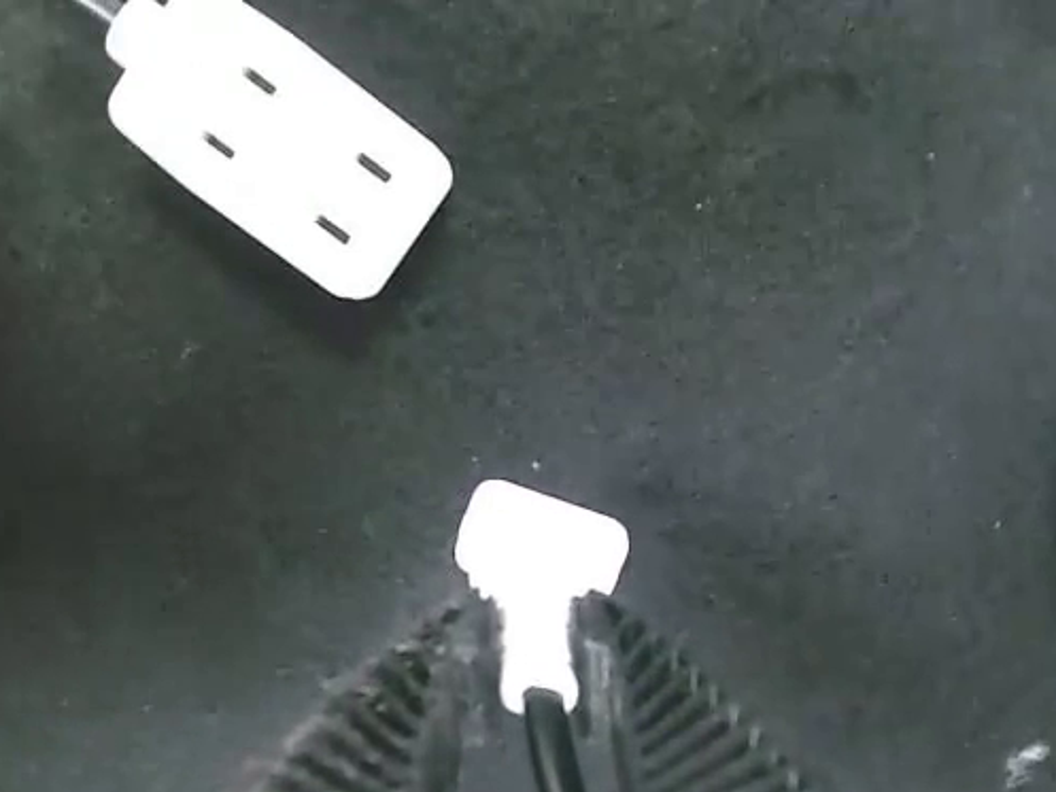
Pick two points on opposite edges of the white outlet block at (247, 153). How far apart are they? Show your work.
Physical size: about 3.1 cm
Opposite edges: (208, 206), (320, 56)
Size in pixels = sqrt((320 - 208)^2 + (206 - 56)^2) = 187 px
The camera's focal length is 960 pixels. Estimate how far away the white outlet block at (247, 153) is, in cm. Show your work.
Distance = focal length * physical size / size in pixels = 960 * 3.1 / 187 = 15.9 cm
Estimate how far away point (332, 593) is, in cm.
19.4
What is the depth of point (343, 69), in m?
0.168
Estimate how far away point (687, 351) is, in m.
0.186
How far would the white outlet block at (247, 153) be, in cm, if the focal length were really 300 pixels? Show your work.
Distance = focal length * physical size / size in pixels = 300 * 3.1 / 187 = 5.0 cm
